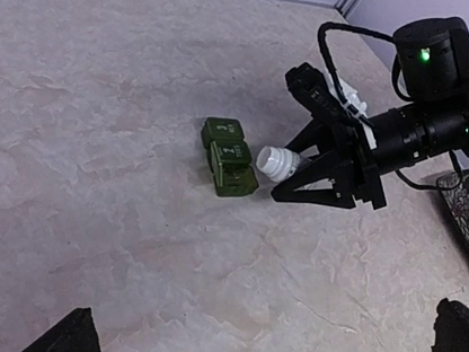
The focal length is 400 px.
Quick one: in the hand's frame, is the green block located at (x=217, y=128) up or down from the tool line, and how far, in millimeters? Move 89 mm down.
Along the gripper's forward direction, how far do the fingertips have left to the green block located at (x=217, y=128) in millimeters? Something like 315 mm.
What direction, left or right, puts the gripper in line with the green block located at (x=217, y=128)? I'd say left.
